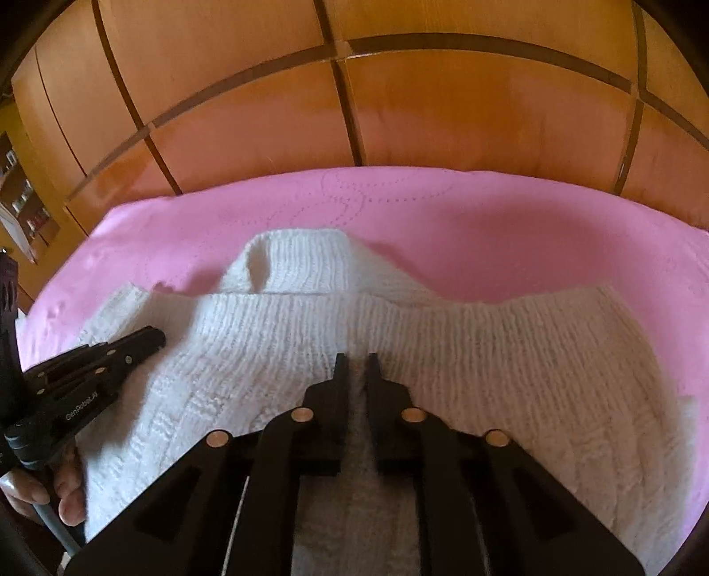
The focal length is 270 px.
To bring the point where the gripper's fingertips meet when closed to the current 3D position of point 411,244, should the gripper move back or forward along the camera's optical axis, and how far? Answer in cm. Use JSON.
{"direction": "forward", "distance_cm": 8.4}

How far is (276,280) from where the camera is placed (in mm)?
175

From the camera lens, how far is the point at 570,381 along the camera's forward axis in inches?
3.90

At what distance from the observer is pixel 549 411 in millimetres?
94

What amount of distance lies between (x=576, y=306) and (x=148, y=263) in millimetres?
440

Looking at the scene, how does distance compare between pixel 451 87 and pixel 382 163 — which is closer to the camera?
pixel 451 87

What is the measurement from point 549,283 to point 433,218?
4.56 inches

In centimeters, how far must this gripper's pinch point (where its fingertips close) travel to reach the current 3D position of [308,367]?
2.4

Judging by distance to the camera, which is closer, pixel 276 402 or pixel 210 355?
pixel 276 402

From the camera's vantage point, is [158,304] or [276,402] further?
[158,304]

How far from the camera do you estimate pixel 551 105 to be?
0.194 meters

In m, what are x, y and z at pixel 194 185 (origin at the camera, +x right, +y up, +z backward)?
(-0.301, 0.211, -0.424)

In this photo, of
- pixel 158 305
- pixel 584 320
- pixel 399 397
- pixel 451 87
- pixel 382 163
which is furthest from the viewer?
pixel 382 163

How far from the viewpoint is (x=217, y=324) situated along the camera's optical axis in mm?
161

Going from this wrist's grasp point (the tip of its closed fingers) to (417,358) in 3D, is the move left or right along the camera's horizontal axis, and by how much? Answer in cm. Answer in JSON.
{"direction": "right", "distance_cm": 3.0}

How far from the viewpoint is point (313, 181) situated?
1.036 feet

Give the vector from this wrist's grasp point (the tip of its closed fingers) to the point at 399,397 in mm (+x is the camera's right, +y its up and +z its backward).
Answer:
(15, 1, 37)

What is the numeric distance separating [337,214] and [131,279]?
284 millimetres

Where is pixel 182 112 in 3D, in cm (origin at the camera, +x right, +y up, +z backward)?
(-26.9, 29.1, -29.3)

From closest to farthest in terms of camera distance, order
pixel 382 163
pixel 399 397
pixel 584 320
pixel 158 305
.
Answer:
pixel 399 397 < pixel 584 320 < pixel 158 305 < pixel 382 163

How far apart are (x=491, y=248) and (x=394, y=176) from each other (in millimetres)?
152

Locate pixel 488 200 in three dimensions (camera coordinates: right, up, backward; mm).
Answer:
(135, 96, -239)

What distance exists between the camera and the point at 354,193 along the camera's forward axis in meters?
0.279

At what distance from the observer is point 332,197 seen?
0.921 feet

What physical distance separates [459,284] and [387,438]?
135 mm

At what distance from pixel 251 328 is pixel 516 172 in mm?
355

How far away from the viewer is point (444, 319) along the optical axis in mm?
138
